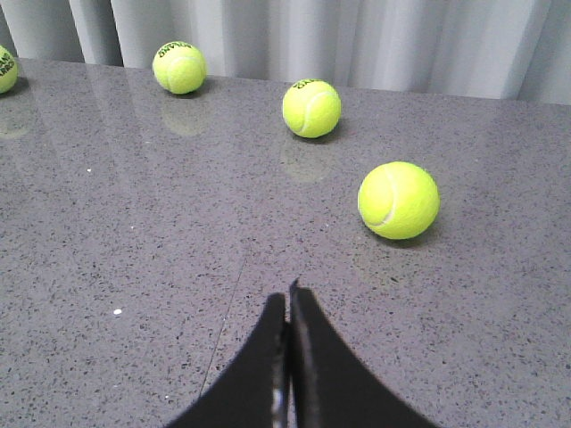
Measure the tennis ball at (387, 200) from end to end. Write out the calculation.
Actual span ≈ 6.6 cm
Edge pixels: (358, 200), (439, 200)
Apparent span = 439 - 358 = 81 px
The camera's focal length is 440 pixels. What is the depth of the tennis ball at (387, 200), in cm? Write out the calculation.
Depth = focal length * actual span / apparent span = 440 * 6.6 / 81 = 35.9 cm
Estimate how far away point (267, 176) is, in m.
0.462
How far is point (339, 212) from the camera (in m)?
0.417
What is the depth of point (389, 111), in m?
0.581
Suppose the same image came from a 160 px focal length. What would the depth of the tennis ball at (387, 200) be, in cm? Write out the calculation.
Depth = focal length * actual span / apparent span = 160 * 6.6 / 81 = 13.0 cm
